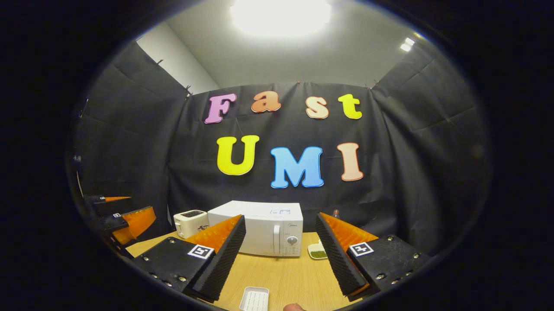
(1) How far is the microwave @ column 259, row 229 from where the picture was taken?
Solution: Looks like 491 millimeters.
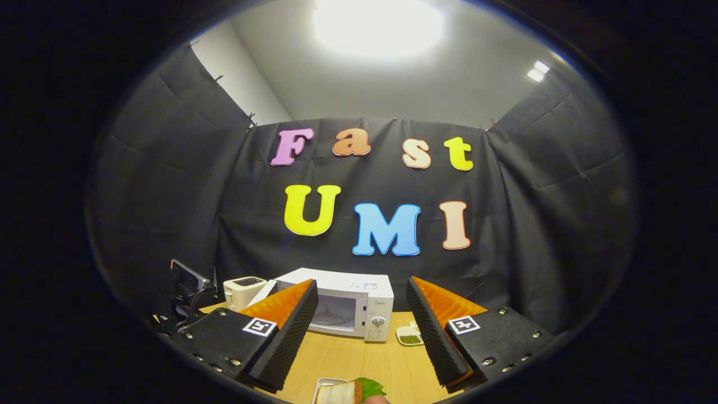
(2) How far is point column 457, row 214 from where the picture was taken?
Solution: Looks like 901 millimeters.
